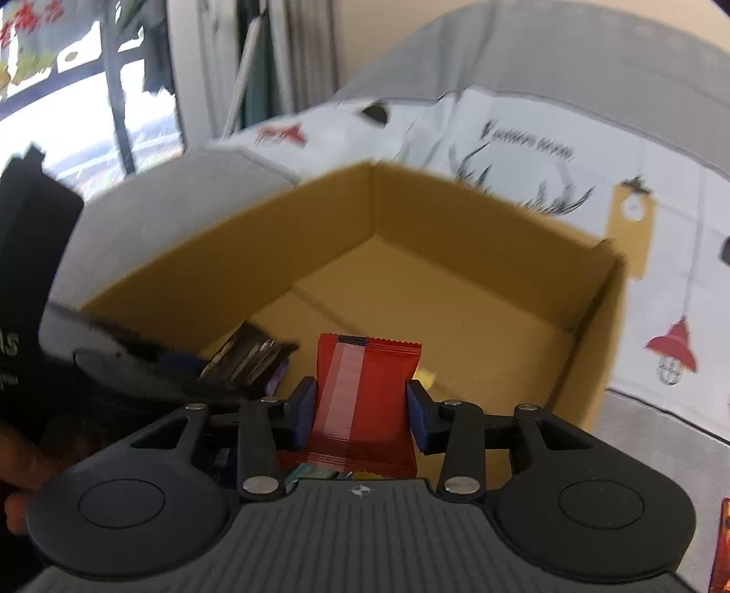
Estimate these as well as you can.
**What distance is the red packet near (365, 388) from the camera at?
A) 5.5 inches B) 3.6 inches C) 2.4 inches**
A

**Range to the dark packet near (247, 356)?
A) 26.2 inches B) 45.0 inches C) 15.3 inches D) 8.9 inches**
D

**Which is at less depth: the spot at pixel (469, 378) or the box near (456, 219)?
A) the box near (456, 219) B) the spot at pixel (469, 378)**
B

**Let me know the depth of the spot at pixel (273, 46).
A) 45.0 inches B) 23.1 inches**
B

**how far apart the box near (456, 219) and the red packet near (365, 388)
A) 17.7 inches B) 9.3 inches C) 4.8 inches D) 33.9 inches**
B

